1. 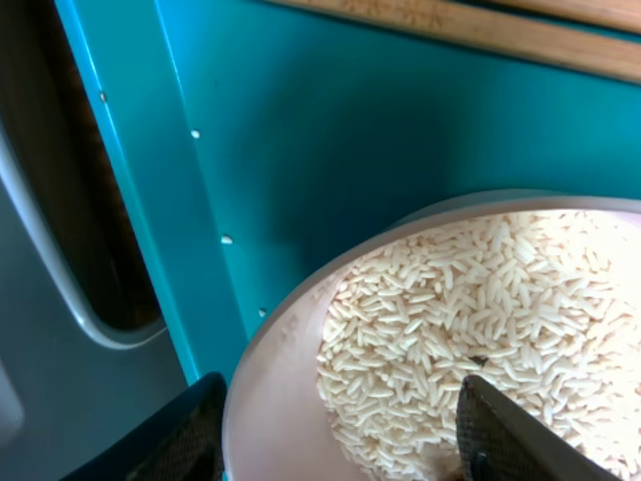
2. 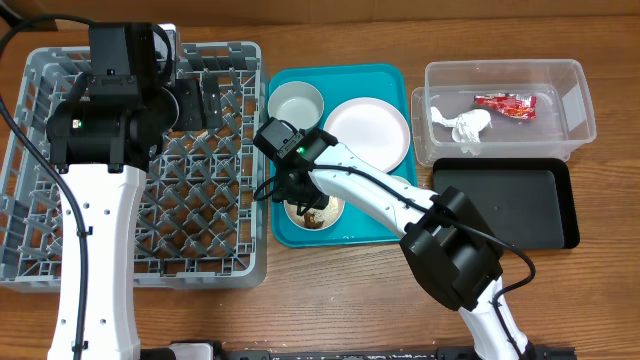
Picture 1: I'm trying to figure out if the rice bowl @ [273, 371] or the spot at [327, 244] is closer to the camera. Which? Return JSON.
{"estimate": "rice bowl @ [273, 371]"}
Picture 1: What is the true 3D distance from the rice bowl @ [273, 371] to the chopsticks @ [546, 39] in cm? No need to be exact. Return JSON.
{"estimate_cm": 9}
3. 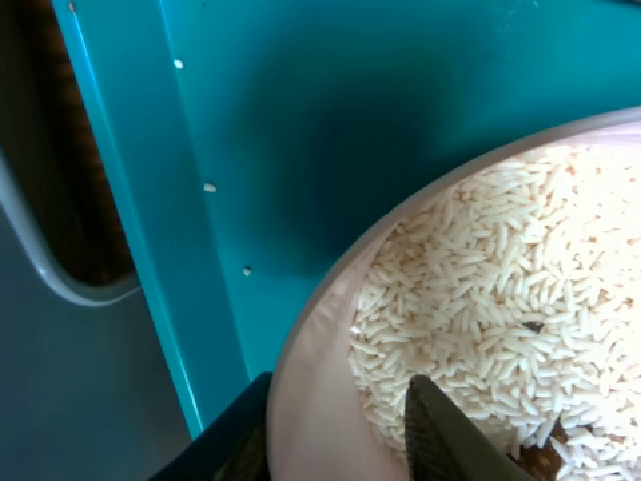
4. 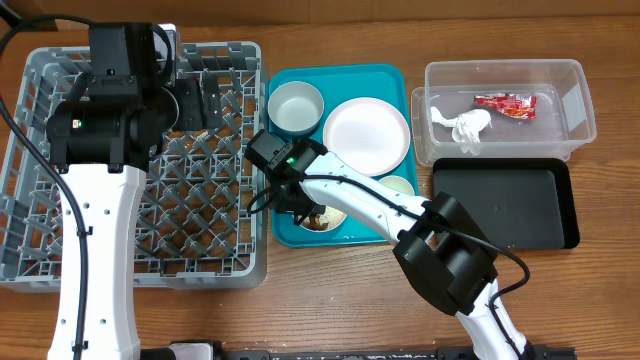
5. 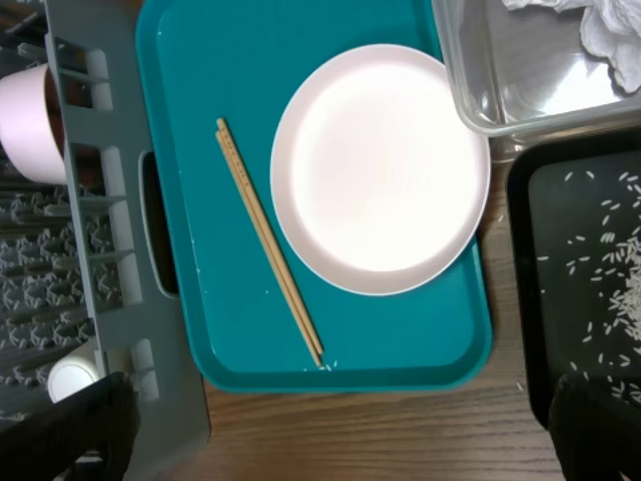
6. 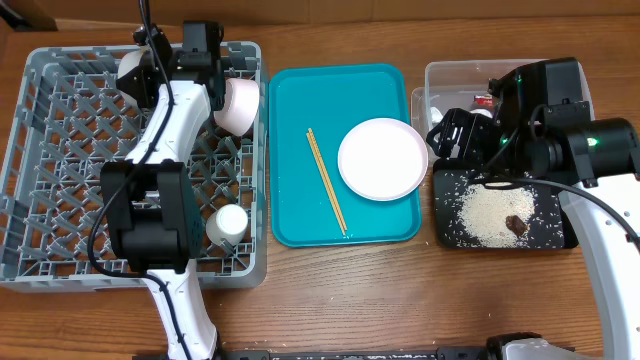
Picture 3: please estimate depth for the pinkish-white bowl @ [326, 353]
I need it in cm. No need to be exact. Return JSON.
{"estimate_cm": 10}
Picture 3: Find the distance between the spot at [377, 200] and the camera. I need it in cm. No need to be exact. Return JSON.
{"estimate_cm": 10}
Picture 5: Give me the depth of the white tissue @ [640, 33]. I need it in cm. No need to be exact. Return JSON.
{"estimate_cm": 22}
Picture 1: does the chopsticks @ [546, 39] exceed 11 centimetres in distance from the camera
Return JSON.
{"estimate": false}
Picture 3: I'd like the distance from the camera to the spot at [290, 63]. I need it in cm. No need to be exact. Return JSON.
{"estimate_cm": 10}
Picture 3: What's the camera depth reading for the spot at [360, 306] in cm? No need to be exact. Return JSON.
{"estimate_cm": 10}
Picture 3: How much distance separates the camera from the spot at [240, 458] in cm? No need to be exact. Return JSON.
{"estimate_cm": 6}
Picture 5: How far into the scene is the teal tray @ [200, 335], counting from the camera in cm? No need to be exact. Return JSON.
{"estimate_cm": 46}
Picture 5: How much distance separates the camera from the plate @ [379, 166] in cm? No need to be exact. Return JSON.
{"estimate_cm": 35}
